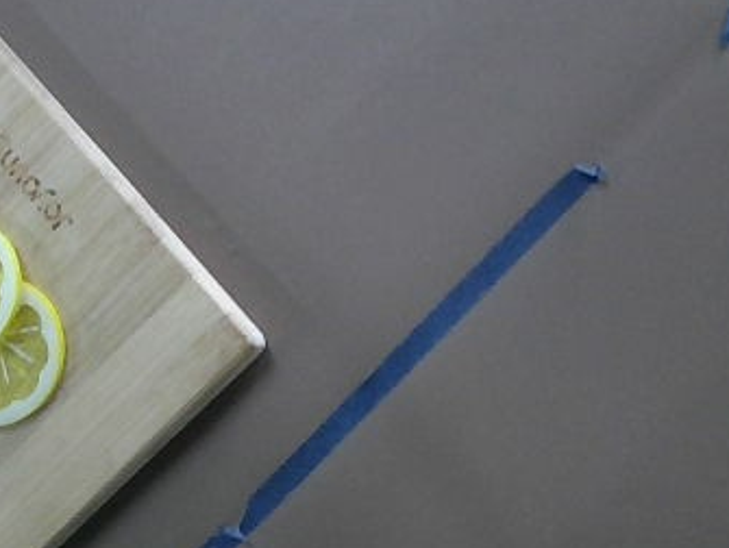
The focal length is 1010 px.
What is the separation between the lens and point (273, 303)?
1.257ft

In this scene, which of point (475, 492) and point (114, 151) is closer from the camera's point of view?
point (475, 492)

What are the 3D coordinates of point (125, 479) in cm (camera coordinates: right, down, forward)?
(-9.2, 7.9, 38.1)

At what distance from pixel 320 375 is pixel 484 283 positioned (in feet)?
0.229

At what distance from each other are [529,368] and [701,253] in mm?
72

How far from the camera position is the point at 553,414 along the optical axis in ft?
1.195

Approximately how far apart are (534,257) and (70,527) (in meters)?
0.201

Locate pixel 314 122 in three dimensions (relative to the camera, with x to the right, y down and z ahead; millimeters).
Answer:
(-19, -58, 386)

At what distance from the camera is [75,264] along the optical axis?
0.380m

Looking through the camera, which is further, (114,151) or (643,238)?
(114,151)

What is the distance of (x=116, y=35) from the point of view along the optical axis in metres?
0.401

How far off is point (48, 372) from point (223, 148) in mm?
109

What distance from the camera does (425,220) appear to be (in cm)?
37.6

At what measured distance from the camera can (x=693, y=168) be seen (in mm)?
362

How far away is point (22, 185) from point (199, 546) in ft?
0.509

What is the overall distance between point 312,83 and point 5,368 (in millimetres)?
160

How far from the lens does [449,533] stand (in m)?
0.367

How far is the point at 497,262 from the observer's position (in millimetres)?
371

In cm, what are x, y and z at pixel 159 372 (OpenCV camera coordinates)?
(-7.6, 3.7, 37.1)

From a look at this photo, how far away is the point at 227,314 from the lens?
1.214 ft

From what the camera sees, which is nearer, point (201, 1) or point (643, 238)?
point (643, 238)
